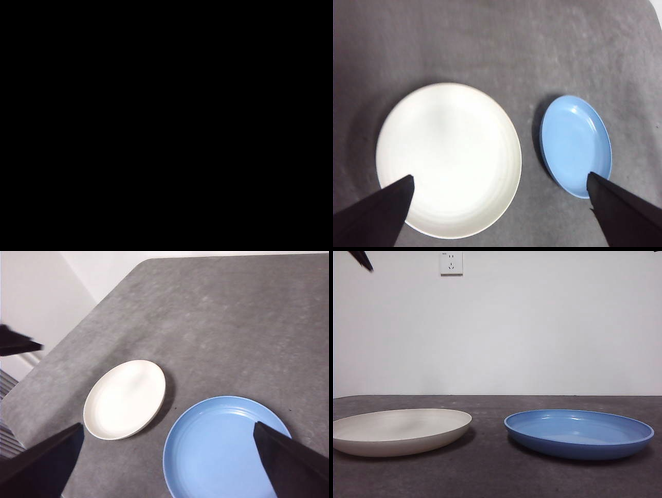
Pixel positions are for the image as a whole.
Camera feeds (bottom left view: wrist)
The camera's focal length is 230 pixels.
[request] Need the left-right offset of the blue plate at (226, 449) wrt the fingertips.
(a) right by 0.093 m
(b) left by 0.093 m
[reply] (a) right by 0.093 m
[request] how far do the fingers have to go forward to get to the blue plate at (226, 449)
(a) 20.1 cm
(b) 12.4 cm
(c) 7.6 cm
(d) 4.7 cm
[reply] (a) 20.1 cm
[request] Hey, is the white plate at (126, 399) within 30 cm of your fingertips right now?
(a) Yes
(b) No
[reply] (b) No
